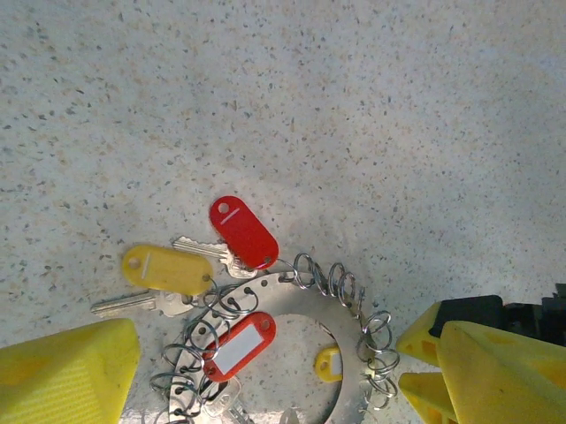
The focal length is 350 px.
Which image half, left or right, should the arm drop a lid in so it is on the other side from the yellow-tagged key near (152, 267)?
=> right
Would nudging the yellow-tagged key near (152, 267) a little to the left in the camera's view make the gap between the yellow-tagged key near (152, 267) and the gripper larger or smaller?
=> larger
